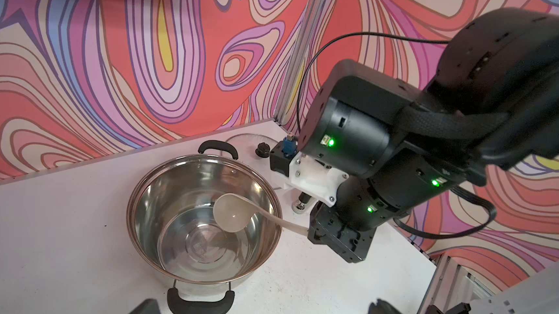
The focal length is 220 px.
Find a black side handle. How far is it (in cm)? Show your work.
Location: (215, 144)
Endpoints: (200, 145), (236, 151)
Span in the image = √((236 - 200)² + (151 - 145)²) = 36 px
Actual span ≈ 8.0 cm
Distance from the camera = focal length · actual span / span in the image = 220 · 8.0 / 36 = 48.9 cm
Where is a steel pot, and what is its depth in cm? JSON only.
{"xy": [204, 258], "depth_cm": 44.0}
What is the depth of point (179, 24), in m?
0.505
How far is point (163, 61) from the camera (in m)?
0.531
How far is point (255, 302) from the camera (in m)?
0.414
